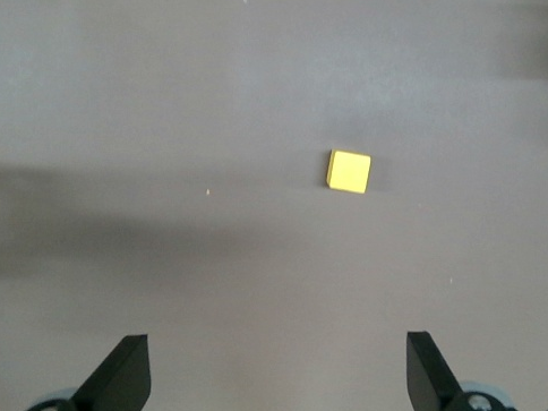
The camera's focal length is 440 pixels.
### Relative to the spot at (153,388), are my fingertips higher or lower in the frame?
In the frame, the fingertips appear higher than the spot at (153,388).

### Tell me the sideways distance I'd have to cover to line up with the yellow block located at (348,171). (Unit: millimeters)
It's 70 mm to the right.

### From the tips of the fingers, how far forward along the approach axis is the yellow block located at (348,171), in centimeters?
The yellow block located at (348,171): 43.3 cm.

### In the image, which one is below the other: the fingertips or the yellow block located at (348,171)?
In the image, the fingertips are below the yellow block located at (348,171).

